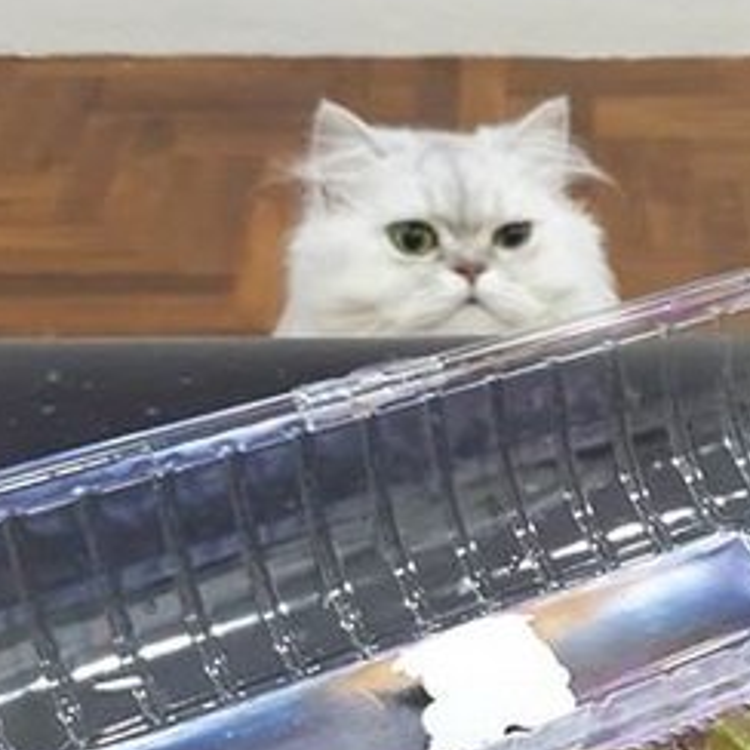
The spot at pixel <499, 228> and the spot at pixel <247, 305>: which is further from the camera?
spot at pixel <247, 305>
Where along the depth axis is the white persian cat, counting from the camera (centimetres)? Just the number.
116.5
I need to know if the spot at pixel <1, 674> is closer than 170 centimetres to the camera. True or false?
True
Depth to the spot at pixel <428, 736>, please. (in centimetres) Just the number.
82.2
